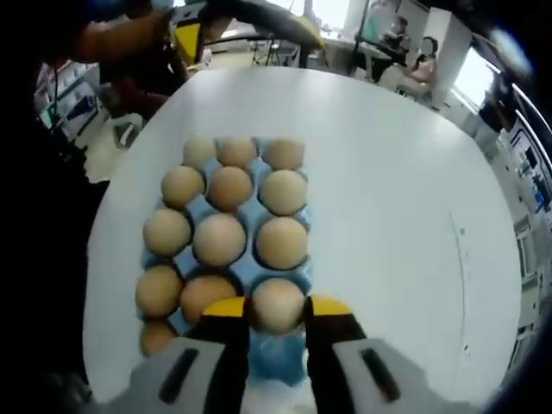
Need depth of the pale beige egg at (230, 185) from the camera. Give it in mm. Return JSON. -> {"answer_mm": 139}
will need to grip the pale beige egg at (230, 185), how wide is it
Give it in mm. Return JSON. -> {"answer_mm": 38}
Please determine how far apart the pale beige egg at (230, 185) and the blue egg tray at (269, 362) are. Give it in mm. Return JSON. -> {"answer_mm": 140}
